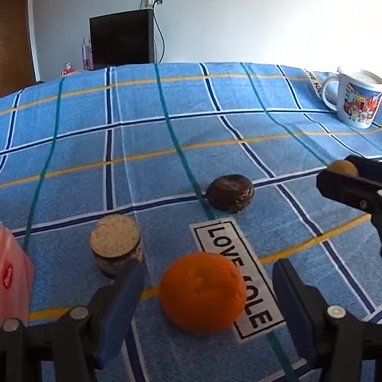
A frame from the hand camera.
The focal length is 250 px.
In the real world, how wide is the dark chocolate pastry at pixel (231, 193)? approximately 37mm
